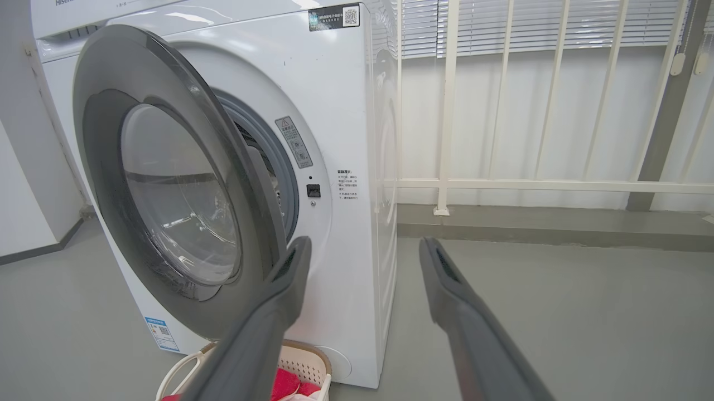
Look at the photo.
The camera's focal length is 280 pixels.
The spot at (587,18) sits 0.927 m from the camera.
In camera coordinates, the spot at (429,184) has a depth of 1.191 m.
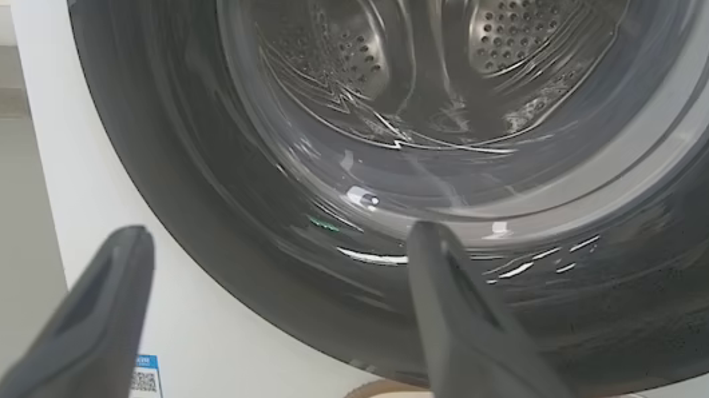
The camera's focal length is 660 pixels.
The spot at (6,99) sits 1.154 m from the camera.
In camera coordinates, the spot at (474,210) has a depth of 0.503 m.
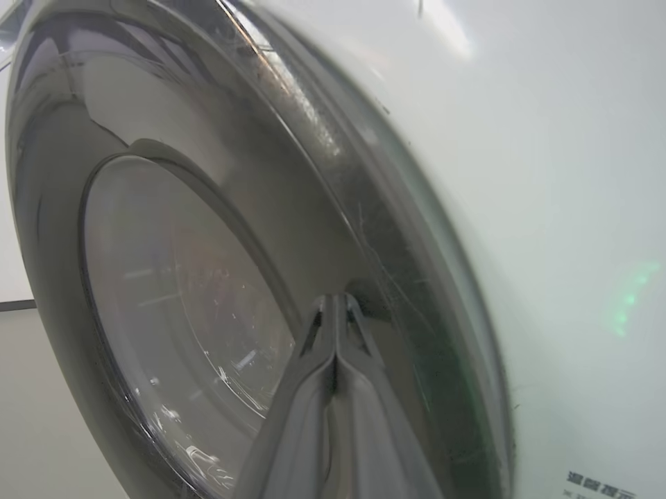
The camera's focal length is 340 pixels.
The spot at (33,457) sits 0.684 m from the camera.
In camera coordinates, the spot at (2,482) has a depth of 0.621 m.
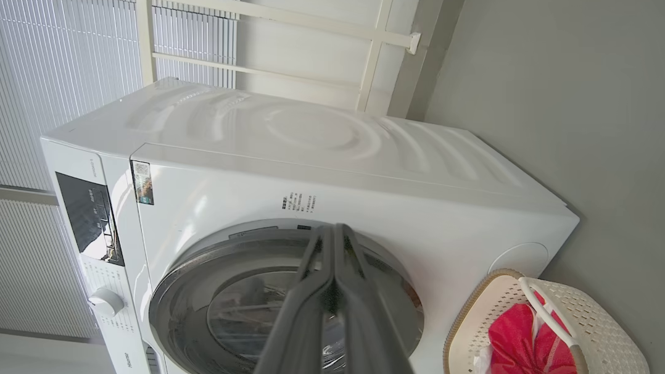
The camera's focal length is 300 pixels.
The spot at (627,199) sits 0.430 m from the camera.
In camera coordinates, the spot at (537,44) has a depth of 0.649 m.
